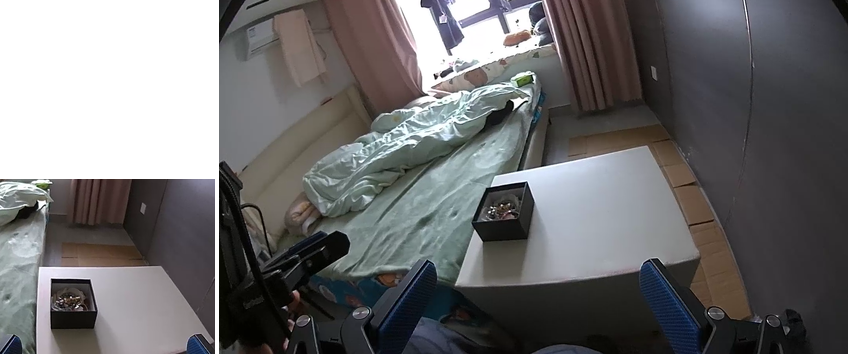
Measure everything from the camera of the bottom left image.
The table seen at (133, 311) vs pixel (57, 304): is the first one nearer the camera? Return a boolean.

False

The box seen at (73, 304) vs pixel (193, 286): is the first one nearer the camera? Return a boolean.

True

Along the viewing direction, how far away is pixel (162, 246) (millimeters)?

Roughly 1348 mm.

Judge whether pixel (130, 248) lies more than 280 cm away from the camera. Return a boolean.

False

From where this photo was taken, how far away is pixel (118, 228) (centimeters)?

Looks like 210.7 cm.

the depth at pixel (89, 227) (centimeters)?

The camera is 202.3 cm from pixel (89, 227).

